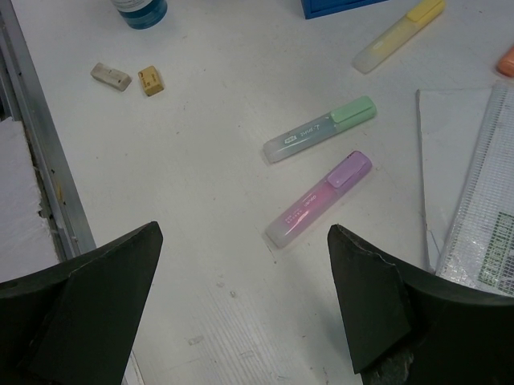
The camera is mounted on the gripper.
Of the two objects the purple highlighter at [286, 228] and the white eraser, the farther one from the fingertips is the white eraser.
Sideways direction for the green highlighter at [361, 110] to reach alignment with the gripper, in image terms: left.
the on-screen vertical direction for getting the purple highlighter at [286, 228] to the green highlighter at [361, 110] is up
